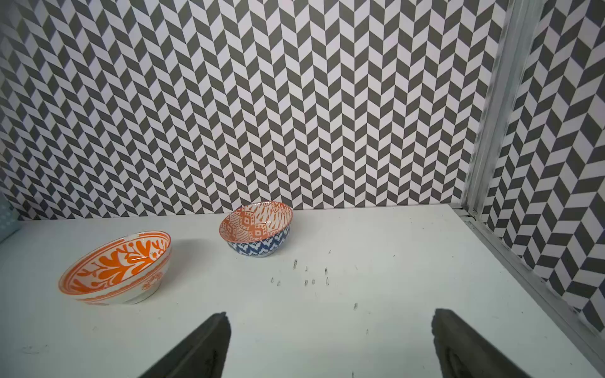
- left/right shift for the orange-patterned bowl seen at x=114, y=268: 0.302 m left
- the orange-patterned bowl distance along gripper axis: 0.167 m
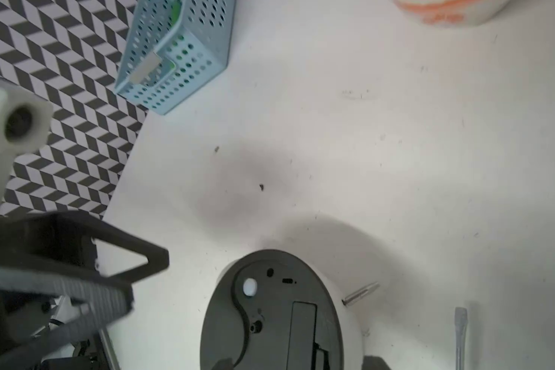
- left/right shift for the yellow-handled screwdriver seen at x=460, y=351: 0.094 m right
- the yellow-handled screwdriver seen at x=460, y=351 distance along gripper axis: 0.034 m
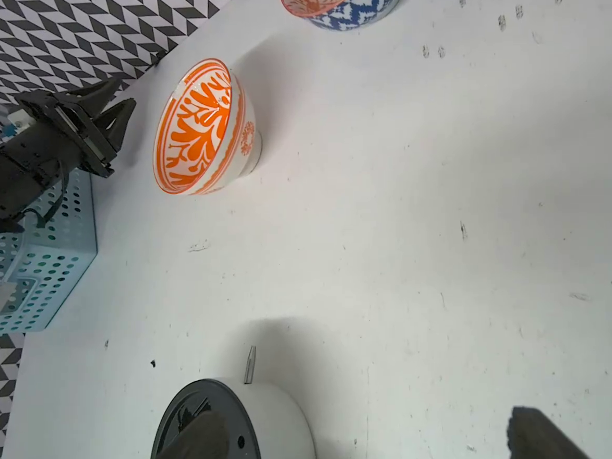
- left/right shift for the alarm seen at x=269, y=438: 0.048 m left
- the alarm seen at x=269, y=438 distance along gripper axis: 0.064 m
